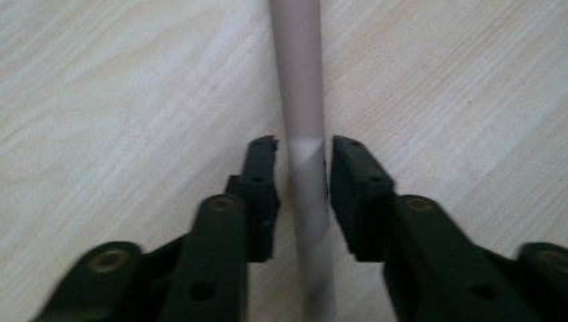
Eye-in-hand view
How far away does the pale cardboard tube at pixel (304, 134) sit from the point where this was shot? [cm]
10.1
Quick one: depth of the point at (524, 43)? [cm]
13.0
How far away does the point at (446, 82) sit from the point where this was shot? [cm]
12.9
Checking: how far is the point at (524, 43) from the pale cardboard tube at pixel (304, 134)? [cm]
11.4
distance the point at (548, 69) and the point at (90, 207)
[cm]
21.1
